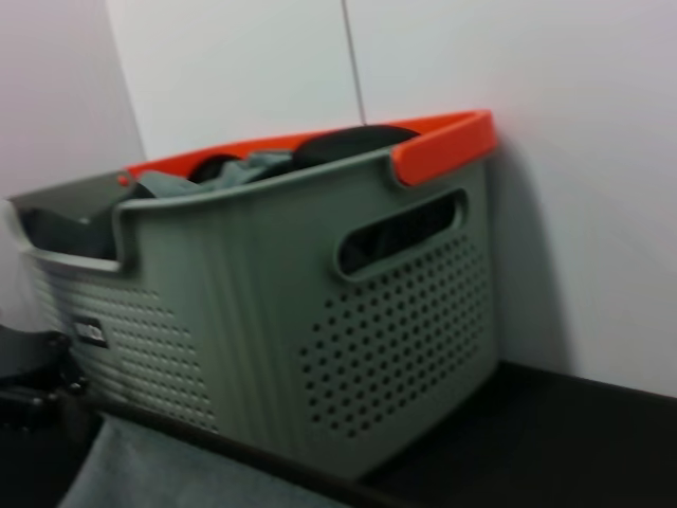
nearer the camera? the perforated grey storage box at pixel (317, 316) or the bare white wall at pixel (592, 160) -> perforated grey storage box
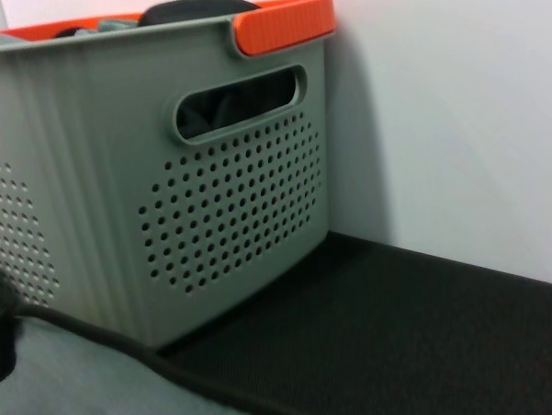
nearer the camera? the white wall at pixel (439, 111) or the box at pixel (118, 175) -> box
